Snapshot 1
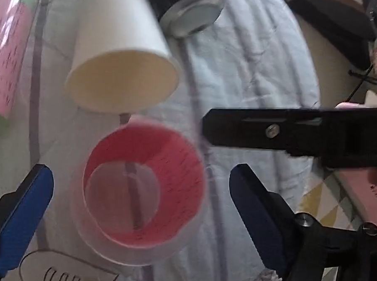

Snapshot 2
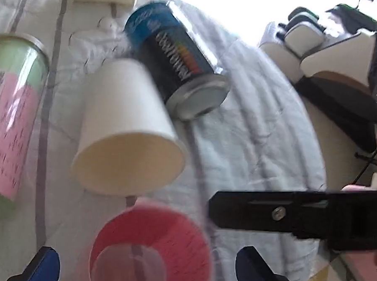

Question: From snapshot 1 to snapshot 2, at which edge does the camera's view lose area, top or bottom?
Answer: bottom

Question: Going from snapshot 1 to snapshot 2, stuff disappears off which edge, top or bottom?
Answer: bottom

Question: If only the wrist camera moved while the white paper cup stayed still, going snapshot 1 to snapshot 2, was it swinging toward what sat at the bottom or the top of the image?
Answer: the top

